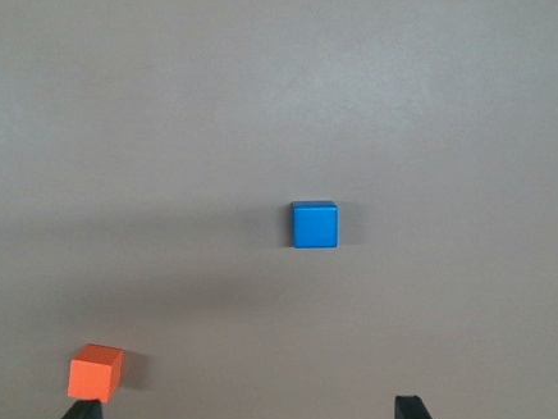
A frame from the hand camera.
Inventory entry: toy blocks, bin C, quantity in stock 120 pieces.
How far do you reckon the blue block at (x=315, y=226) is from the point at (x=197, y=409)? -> 30.0 cm
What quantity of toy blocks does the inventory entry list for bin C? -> 120 pieces
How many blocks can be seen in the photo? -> Two blocks
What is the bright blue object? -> A blue block
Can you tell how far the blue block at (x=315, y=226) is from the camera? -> About 56.6 cm.
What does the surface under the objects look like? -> It is a plain, smooth grey surface.
